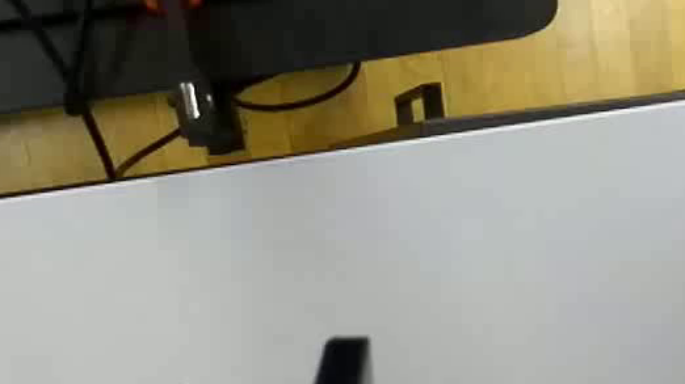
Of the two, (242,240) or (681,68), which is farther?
(681,68)

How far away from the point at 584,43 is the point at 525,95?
0.121 meters

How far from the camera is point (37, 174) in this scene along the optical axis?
1.328m

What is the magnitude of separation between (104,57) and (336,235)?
152 mm

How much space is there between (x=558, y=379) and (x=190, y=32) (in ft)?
0.900

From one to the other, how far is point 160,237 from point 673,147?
287 millimetres

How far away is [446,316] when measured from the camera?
524 mm

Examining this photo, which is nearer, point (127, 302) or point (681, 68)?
point (127, 302)

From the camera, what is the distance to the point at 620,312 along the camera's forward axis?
532 mm

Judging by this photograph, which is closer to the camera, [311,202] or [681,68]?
[311,202]

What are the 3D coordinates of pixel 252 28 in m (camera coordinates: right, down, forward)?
(-0.047, -0.089, 0.538)

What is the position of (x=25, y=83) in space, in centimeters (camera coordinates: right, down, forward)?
(-16.2, -5.5, 52.4)

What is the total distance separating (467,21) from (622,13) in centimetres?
98.7

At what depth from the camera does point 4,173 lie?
52.15 inches

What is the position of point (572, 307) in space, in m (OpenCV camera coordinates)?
(0.131, 0.065, 0.530)

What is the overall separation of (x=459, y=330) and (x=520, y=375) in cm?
4.4

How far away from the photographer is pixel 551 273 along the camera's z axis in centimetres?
52.8

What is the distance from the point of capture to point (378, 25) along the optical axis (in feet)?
1.786

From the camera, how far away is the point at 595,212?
529 millimetres

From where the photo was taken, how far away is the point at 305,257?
20.33 inches

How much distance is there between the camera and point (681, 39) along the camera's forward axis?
1.460 m
